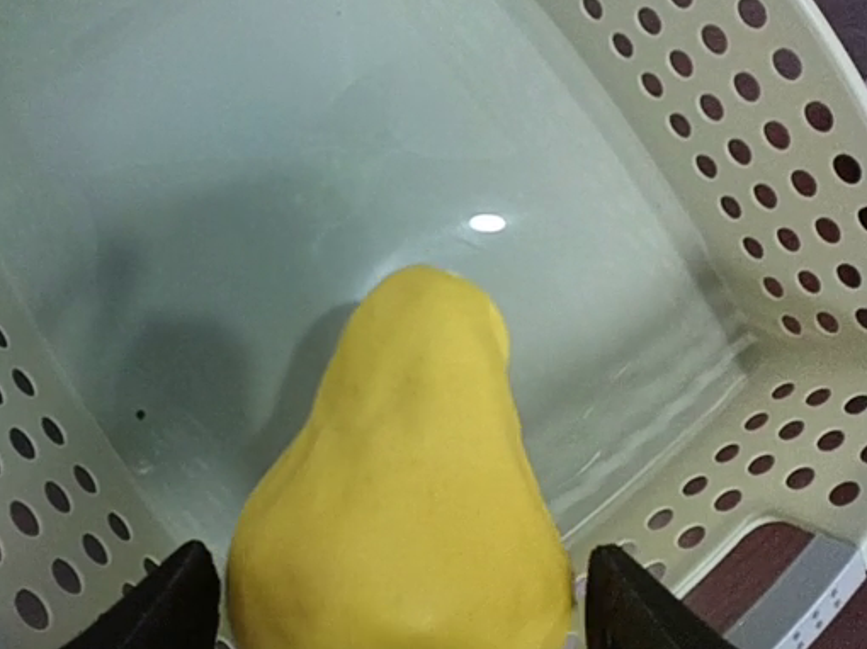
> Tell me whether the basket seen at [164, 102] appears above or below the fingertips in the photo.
above
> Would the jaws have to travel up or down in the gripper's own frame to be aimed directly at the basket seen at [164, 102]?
up
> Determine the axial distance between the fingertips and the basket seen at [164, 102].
around 4.0 inches
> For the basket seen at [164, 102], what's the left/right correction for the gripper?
2.8 inches left
